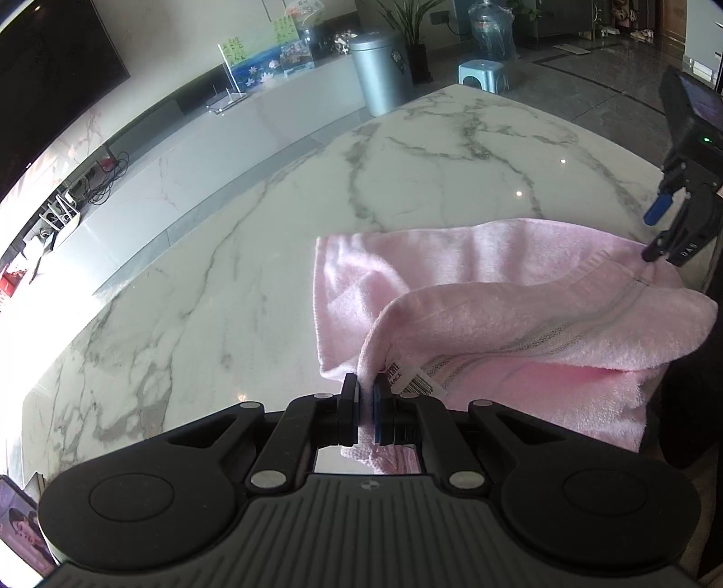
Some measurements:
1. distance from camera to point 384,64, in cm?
It's roughly 117.4 centimeters from the lens.
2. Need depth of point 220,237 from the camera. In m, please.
Its depth is about 0.455 meters.
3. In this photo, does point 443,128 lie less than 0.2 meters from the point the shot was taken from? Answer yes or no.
no
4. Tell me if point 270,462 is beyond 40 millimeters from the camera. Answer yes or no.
yes
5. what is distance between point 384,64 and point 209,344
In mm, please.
~1363 millimeters
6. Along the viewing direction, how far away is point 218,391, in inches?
Looks like 12.1 inches.
